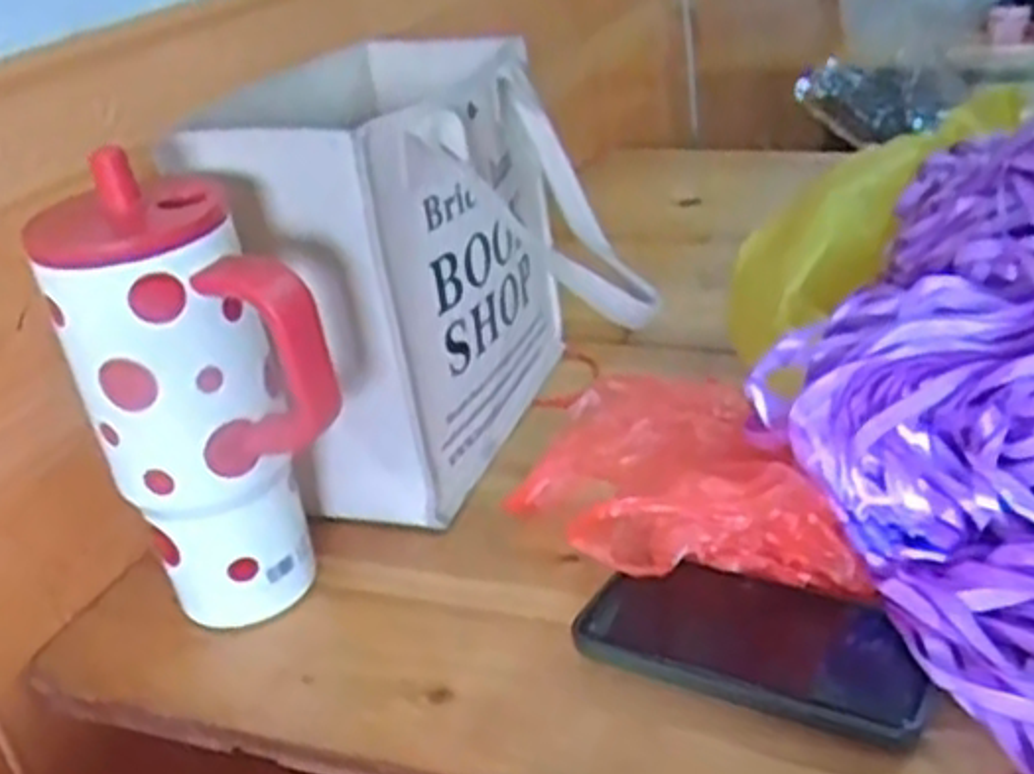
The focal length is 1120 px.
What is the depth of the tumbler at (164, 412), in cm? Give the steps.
Endpoints: (109, 144), (292, 607)
Real size ≈ 22.9 cm
Apparent size = √((292 − 109)² + (607 − 144)²) = 498 px
Depth = focal length × real size ÷ apparent size = 1120 × 22.9 ÷ 498 = 51.5 cm
